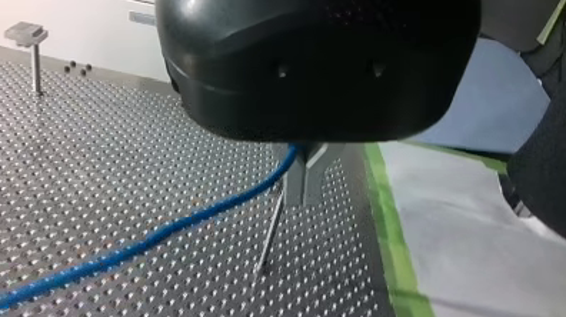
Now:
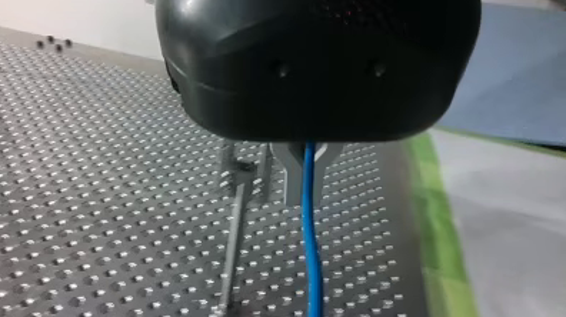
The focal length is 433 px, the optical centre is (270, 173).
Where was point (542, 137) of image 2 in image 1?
[459, 142]
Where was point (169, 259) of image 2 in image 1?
[218, 236]
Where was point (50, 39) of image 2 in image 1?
[73, 63]
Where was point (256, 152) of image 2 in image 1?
[257, 159]
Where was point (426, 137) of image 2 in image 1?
[376, 146]
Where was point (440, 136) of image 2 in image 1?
[386, 145]
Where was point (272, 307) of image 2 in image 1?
[288, 264]
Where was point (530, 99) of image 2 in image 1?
[452, 112]
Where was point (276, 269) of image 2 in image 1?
[287, 241]
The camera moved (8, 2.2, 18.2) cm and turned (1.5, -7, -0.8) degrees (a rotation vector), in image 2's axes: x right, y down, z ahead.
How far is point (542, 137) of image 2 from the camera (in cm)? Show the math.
In image 1: (459, 142)
Lens distortion: small
Corrected for the turn = (459, 142) rotated by (-1.5, 7, 0.8) degrees = (526, 155)
Shift in y = 155 - 137 = 18 px
Pixels from centre = 155 - 173 = -18 px
Depth = (focal length * move down - pixels from centre * move ahead) / shift = (433 * 2.2 - (-18) * 18.2) / 18 = (952.6 - (-327.6)) / 18 = 1280.2 / 18 = 71.1 cm
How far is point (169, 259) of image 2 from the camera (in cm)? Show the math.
In image 1: (218, 236)
Lens distortion: small
Corrected for the turn = (218, 236) rotated by (-1.5, 7, 0.8) degrees = (270, 247)
Shift in x = 270 - 169 = 101 px
Pixels from centre = 270 - 270 = 0 px
Depth = (focal length * move right - pixels from centre * move ahead) / shift = (433 * 8 - 0 * 18.2) / 101 = (3464 - 0) / 101 = 3464 / 101 = 34.3 cm
